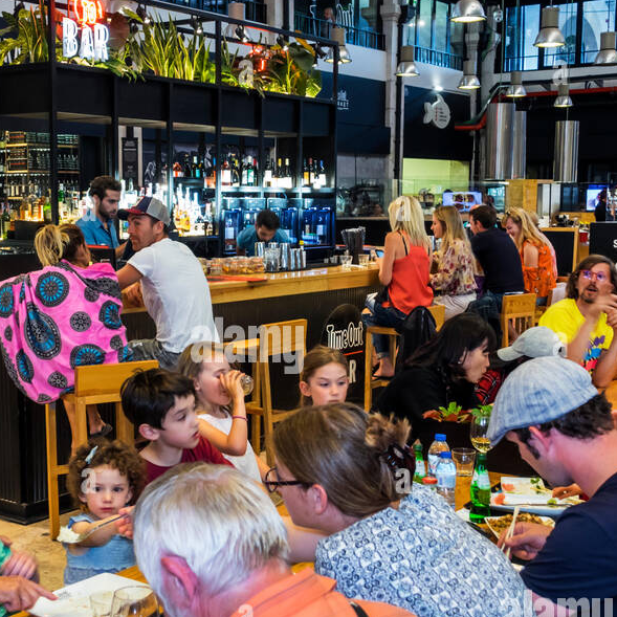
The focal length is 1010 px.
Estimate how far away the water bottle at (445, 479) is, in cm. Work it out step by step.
Edges: (451, 451), (451, 508)
Real span ≈ 19.8 cm
Apparent span = 508 - 451 = 57 px
Depth = focal length * real span / apparent span = 1010 * 19.8 / 57 = 350.8 cm
